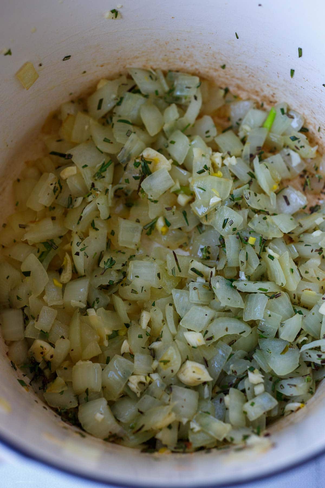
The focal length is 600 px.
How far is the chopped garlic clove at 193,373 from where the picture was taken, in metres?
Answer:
0.260 m
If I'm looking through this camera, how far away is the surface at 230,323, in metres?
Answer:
0.273 m
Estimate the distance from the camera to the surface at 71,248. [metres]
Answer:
0.292 m
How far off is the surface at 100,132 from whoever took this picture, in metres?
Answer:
0.304 m
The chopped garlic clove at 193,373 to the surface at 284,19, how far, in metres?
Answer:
0.163 m
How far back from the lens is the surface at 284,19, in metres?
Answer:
0.268 m
